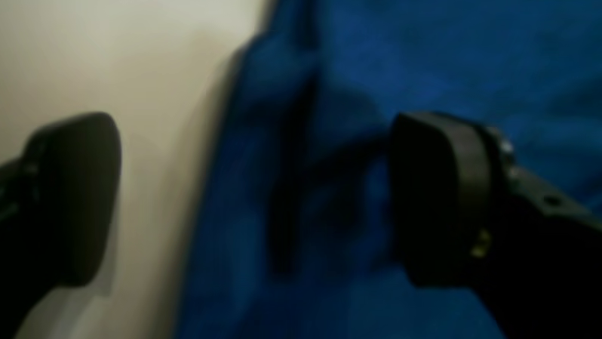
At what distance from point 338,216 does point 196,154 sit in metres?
0.047

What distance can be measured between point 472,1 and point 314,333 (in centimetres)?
13.2

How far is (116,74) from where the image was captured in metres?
0.117

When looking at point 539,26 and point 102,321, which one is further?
point 539,26

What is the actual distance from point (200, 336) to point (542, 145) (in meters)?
0.122

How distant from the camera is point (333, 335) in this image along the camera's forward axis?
0.129 metres

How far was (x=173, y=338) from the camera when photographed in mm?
120

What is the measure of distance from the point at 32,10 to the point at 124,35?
2.6cm

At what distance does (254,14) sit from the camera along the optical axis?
0.130 meters

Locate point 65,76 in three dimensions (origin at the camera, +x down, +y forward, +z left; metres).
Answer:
(-0.027, 0.112, 0.069)

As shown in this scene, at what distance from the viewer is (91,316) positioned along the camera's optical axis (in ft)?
0.373

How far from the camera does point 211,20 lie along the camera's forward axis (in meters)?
0.126

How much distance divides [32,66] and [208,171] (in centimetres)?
5.9

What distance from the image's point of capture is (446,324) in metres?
0.139

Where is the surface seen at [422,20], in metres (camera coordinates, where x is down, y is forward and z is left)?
(-0.053, 0.148, -0.042)

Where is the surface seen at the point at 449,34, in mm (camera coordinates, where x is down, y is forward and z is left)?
(-47, 147, -51)

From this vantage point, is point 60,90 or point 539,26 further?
point 539,26

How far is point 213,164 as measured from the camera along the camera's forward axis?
12.5 centimetres

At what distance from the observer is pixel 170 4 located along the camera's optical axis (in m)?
0.122

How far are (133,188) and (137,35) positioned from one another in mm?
46
